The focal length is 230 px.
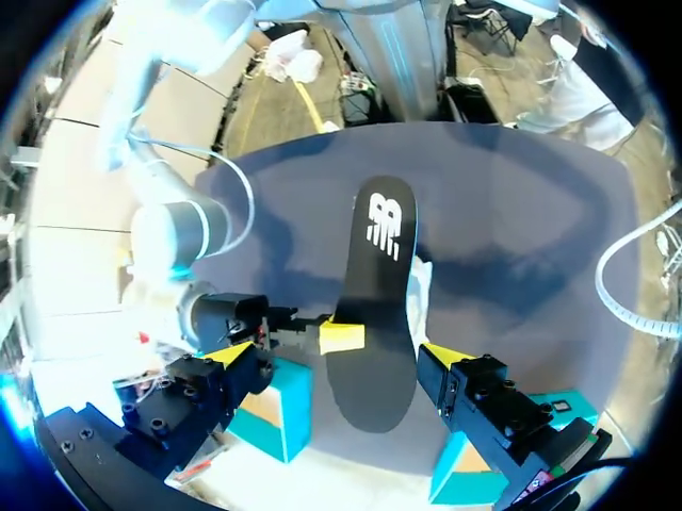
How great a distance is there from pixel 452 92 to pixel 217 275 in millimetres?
1299

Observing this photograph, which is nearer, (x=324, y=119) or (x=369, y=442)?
(x=369, y=442)

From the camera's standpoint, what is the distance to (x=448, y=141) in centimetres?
42.6

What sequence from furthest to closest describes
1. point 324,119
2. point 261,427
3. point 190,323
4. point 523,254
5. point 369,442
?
1. point 324,119
2. point 261,427
3. point 369,442
4. point 523,254
5. point 190,323

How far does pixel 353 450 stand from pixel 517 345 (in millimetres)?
541

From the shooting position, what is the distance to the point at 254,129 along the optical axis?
5.640ft

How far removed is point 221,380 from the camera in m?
0.067

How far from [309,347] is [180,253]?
225mm

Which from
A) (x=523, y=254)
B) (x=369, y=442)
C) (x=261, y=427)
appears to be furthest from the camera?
(x=261, y=427)

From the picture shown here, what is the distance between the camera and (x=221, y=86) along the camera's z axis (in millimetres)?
1668

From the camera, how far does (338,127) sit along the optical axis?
1373 millimetres

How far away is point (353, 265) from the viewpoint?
7.84 inches

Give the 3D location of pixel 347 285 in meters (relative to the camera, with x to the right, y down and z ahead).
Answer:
(0.008, 0.022, 0.200)

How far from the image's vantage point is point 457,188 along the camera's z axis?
0.423 m

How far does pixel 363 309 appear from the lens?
0.194 meters

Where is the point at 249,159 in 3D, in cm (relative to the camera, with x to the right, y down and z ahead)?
(-30.2, -34.5, 66.7)

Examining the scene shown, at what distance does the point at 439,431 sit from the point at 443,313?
1.072 ft

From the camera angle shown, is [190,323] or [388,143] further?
[388,143]

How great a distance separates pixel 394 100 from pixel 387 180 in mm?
779

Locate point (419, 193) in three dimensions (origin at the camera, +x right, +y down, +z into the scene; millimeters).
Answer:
(176, -148, 457)

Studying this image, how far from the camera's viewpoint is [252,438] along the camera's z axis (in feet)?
1.705

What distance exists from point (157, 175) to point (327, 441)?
821 millimetres

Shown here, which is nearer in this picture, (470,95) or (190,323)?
(190,323)
